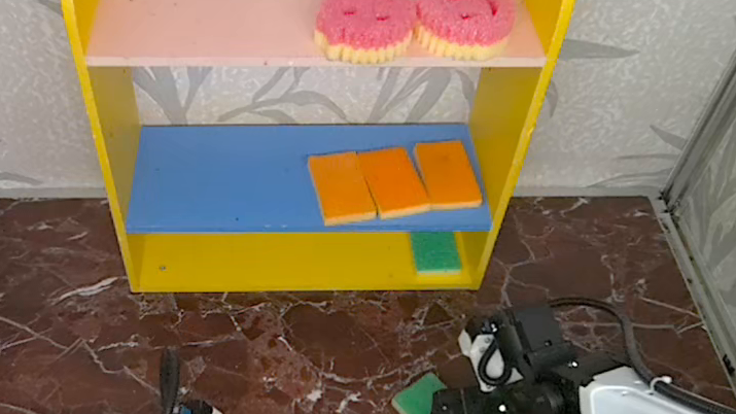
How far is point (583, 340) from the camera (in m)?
1.064
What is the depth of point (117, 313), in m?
1.089
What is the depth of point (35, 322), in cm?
108.1
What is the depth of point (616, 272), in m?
1.141
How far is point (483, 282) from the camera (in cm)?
110.6
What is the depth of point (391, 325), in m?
1.078
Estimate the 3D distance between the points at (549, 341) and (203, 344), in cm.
48.4
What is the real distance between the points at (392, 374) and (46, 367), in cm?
47.2
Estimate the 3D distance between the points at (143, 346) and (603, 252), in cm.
71.0
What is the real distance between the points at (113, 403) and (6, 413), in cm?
13.8
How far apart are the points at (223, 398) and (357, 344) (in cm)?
20.2
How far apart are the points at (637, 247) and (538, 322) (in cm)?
51.9
